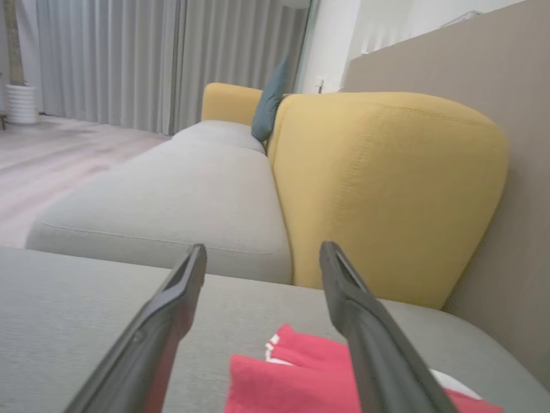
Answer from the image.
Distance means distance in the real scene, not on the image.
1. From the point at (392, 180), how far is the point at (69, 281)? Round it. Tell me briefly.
49 centimetres
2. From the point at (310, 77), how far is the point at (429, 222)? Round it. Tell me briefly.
243 centimetres
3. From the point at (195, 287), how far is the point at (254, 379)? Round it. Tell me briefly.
15 centimetres
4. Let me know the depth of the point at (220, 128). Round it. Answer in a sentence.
It's 198 centimetres away.
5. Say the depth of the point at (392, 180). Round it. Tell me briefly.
Somewhere near 47 centimetres.
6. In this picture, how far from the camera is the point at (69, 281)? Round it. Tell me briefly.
33 centimetres or so.
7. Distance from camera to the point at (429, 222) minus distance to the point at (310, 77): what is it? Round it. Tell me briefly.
Close to -212 centimetres.
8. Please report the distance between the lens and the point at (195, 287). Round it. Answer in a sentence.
I'd say 9 centimetres.
